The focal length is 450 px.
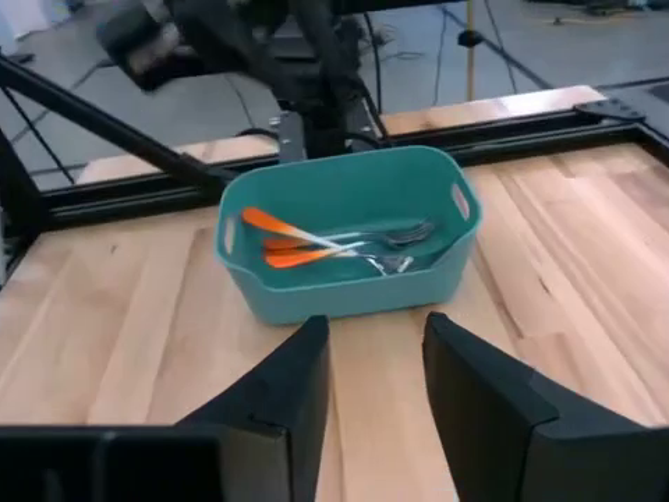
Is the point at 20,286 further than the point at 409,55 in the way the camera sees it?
No

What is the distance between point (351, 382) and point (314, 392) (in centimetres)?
25.4

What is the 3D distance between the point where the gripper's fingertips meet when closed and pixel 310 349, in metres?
0.029

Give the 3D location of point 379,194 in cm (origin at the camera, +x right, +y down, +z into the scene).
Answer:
(4.4, -5.4, 43.6)

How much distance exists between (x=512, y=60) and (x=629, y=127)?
2860mm

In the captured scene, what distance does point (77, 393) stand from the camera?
348mm

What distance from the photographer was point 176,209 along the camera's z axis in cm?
53.7

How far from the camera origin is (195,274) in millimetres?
445

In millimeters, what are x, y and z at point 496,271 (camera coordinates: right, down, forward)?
(143, 18, 395)

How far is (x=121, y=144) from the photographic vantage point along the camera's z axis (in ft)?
1.576

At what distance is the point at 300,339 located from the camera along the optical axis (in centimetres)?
8.9

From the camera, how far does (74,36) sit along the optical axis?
4147mm

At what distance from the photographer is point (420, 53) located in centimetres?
329.3

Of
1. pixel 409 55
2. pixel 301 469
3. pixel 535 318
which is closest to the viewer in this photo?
pixel 301 469

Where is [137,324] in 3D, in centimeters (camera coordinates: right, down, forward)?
(-17.4, 6.5, 39.9)

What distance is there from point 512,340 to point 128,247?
0.397 m

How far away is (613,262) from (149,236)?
465mm

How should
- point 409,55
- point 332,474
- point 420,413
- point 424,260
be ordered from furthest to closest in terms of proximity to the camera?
point 409,55
point 424,260
point 420,413
point 332,474

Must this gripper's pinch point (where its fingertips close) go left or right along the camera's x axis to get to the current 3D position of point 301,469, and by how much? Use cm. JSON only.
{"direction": "left", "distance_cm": 1.7}

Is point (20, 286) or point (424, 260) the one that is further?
point (20, 286)

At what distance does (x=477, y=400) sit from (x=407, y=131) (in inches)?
22.51

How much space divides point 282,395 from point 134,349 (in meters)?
0.355

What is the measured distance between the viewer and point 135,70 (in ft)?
0.910

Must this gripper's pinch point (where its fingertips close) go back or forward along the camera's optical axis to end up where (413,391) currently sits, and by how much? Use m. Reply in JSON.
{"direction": "forward", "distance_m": 0.206}

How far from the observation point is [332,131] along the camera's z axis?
1.625ft

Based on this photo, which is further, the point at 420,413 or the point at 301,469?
the point at 420,413

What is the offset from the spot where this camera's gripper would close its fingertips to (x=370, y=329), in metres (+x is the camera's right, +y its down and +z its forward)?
(0.017, 0.044, 0.253)
